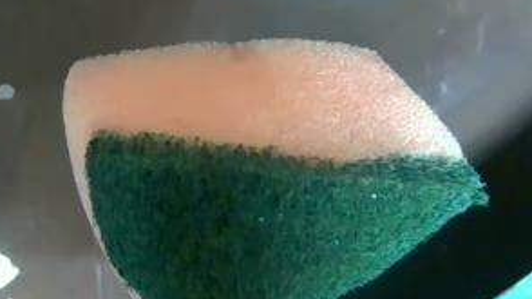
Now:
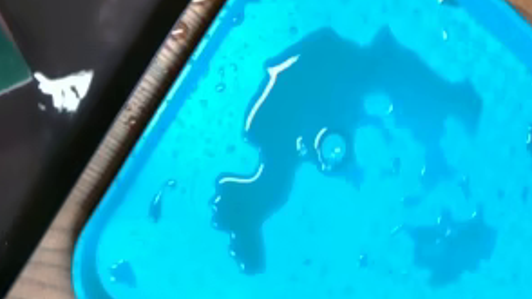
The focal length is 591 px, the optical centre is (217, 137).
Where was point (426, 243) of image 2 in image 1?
out of view
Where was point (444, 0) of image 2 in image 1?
out of view
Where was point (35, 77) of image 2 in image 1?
hidden
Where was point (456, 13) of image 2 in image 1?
out of view
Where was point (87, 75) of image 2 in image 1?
hidden
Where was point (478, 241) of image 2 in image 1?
out of view
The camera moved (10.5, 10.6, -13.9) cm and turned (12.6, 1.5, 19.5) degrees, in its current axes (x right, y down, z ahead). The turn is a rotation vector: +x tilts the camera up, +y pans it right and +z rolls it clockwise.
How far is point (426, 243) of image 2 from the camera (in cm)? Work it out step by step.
In image 1: out of view, so can't triangulate
Depth by eye ≈ 40.2 cm
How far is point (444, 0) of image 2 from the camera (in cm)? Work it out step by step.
In image 1: out of view, so can't triangulate
Depth by eye ≈ 38.2 cm
